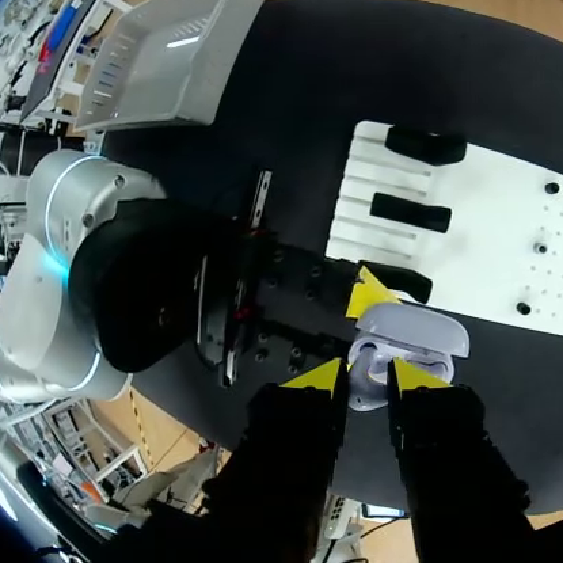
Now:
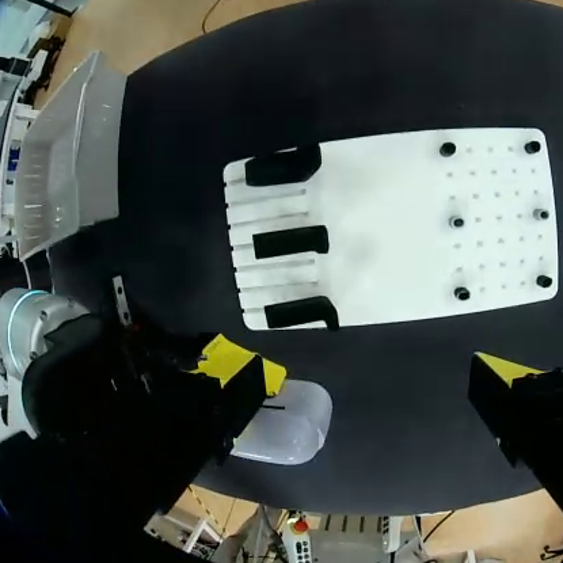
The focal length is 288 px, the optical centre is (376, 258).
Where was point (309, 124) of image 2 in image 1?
[445, 119]
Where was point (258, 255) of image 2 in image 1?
[371, 212]
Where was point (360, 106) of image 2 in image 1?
[493, 123]
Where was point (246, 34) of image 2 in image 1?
[405, 14]
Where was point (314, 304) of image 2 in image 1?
[405, 274]
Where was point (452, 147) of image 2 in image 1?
[556, 188]
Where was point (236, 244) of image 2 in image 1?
[344, 195]
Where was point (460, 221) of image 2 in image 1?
[543, 249]
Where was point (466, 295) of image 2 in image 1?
[525, 310]
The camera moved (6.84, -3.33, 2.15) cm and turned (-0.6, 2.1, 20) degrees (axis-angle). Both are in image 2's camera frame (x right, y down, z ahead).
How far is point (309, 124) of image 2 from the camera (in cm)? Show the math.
Same point in image 1: (445, 119)
Lens distortion: too large to triangulate
Depth ~ 23.0 cm
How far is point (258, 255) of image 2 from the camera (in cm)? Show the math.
Same point in image 1: (371, 212)
Lens distortion: too large to triangulate
Depth ~ 21.4 cm
